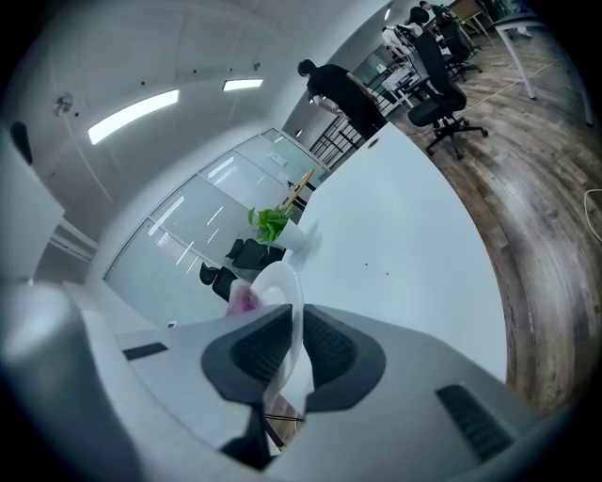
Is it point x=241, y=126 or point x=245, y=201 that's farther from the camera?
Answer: It would be point x=241, y=126.
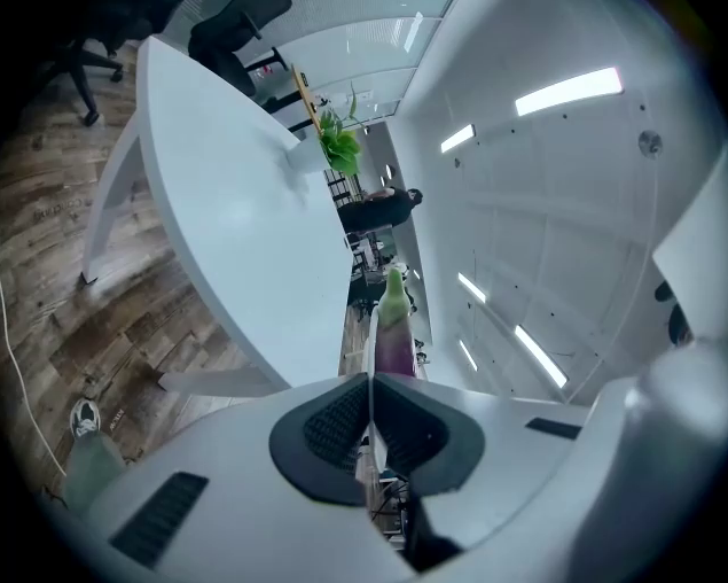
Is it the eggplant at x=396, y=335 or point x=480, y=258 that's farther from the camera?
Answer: It would be point x=480, y=258.
